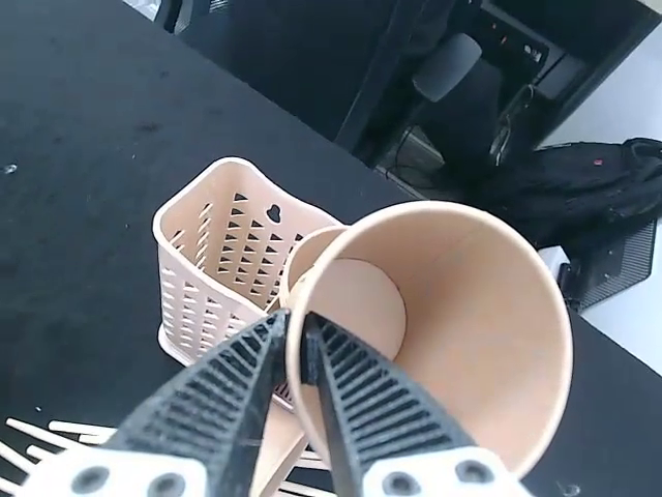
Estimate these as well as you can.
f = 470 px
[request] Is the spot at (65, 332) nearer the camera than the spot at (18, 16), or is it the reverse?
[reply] The spot at (65, 332).
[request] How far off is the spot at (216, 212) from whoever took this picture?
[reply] Roughly 310 mm.
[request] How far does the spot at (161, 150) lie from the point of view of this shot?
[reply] Roughly 437 mm.
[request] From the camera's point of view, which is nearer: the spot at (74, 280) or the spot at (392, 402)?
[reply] The spot at (392, 402).
